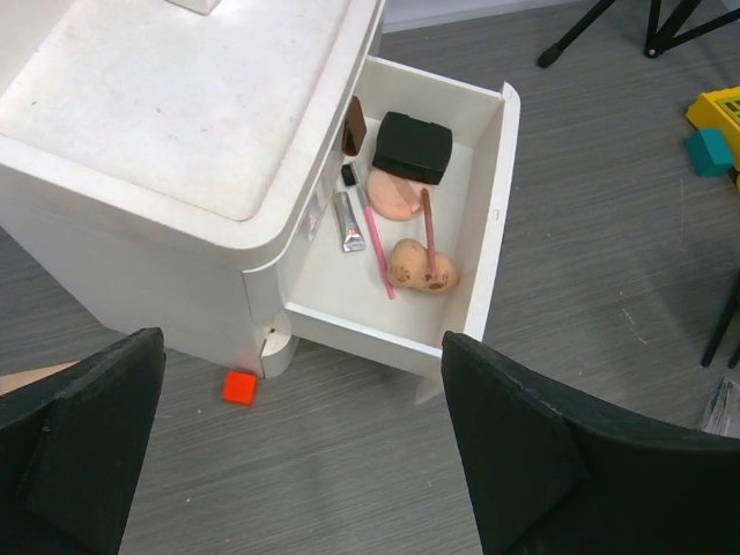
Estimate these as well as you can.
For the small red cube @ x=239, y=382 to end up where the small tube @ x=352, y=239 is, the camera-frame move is 10 centimetres to the right, 12 centimetres up and 1 centimetre back.
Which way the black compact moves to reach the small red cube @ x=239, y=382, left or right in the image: left.
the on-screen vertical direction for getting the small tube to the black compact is up
